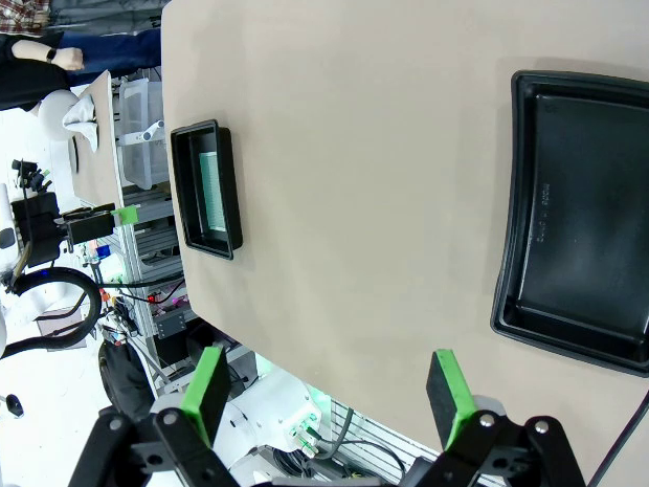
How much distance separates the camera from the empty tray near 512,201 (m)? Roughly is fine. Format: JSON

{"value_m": 0.23}

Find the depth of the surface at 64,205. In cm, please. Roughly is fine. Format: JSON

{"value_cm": 225}

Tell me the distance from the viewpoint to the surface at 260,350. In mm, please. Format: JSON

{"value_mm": 570}

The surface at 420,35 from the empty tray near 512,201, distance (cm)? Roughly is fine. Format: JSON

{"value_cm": 16}

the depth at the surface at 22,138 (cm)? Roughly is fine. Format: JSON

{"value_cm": 198}

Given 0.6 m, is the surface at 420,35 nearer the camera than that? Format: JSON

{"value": true}

